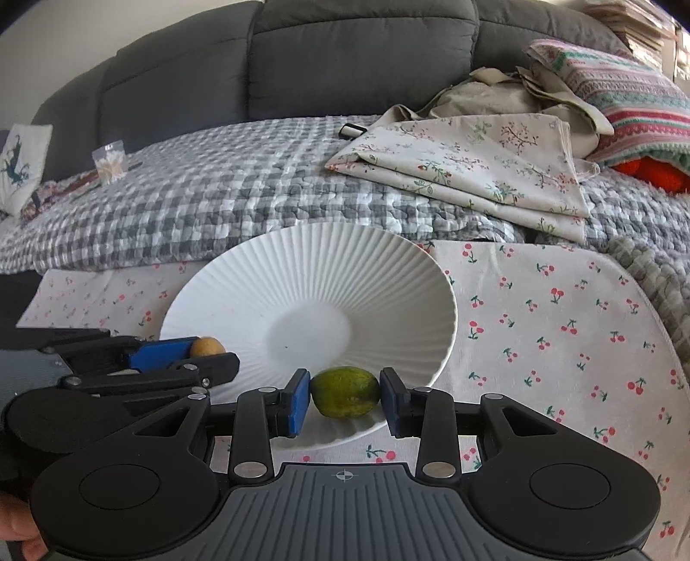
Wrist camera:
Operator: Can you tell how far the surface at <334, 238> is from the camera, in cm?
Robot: Somewhere near 29.4 cm.
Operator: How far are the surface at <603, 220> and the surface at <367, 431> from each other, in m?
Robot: Estimated: 0.367 m.
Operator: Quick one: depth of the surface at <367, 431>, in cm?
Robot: 13.4 cm from the camera.
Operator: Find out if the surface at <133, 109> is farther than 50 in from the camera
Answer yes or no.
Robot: no
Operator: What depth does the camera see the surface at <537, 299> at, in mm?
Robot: 245 mm from the camera.
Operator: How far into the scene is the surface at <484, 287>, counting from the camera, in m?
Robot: About 0.267 m.
